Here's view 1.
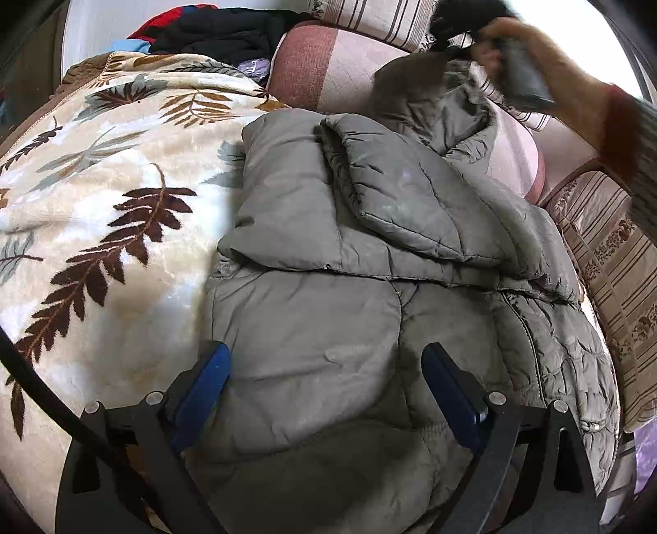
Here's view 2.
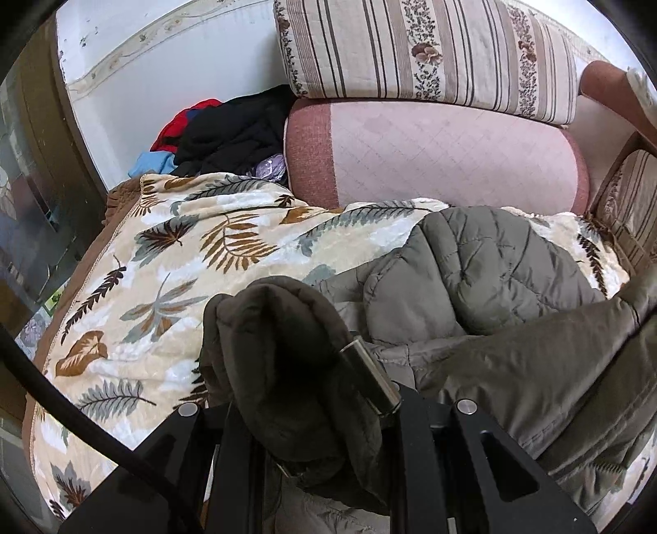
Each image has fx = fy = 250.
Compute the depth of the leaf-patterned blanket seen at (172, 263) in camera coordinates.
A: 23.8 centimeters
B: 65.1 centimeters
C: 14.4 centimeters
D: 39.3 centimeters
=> D
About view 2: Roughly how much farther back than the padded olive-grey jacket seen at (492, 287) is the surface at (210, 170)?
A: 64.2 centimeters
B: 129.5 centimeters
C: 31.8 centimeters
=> C
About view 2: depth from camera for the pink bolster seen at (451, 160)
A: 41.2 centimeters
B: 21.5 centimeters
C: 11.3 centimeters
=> A
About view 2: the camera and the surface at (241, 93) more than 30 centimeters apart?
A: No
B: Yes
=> B
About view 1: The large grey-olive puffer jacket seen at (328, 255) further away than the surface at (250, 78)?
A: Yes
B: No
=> B
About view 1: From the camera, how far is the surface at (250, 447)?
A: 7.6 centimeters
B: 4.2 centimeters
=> A
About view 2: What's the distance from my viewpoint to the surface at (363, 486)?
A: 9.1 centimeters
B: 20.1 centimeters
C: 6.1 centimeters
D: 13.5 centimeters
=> C
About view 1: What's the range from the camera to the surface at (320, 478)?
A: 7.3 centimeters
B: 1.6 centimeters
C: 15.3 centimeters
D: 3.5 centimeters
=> A
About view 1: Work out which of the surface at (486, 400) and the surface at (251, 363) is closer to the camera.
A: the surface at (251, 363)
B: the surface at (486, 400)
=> B
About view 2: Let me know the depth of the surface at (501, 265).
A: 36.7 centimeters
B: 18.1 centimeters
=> B
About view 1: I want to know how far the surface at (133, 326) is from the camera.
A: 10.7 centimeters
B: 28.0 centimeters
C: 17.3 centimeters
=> A
